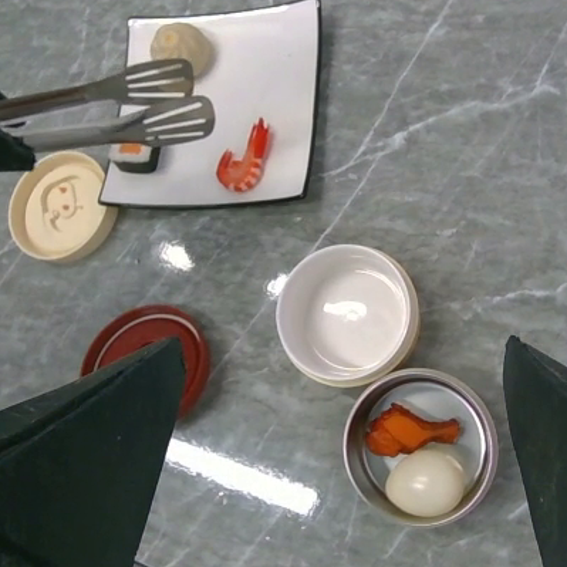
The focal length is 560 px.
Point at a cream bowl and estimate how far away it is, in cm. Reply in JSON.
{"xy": [347, 313], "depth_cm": 48.4}
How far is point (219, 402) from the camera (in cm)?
50.6
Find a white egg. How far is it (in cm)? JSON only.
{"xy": [425, 482], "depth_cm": 41.0}
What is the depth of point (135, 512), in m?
0.12
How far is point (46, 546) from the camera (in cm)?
8.6
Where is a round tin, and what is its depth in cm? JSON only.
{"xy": [475, 428], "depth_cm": 44.5}
